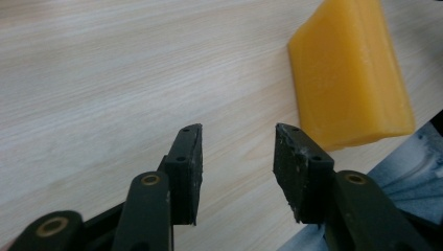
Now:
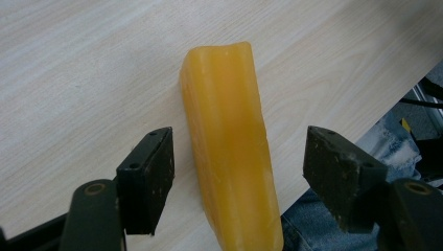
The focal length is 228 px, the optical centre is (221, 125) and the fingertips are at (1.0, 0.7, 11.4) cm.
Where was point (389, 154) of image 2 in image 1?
[438, 167]
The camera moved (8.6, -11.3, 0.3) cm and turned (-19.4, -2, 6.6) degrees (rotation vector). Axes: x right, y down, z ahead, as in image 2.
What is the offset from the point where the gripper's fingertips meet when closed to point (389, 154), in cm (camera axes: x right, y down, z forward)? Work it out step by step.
Match in image 1: (438, 167)
Lens distortion: small
Without the rotation = (438, 167) rotated by (19.4, 2, -6.6) degrees = (456, 62)
Disparity in y = 62 - 154 = -92 px
Pixels from centre = 62 - 125 = -63 px
Depth = (focal length · move down - pixels from centre · move ahead) / disparity = (228 · (-11.3) - (-63) · 0.3) / (-92) = (-2576.4 - (-18.9)) / (-92) = -2557.5 / (-92) = 27.8 cm
Right of the camera ≈ 20.7 cm
Down from the camera ≈ 3.5 cm
Offset = (right, down, depth) - fingertips = (20.7, 3.5, 27.8) - (1.0, 0.7, 11.4) = (19.7, 2.8, 16.4) cm
Between the fingers? no
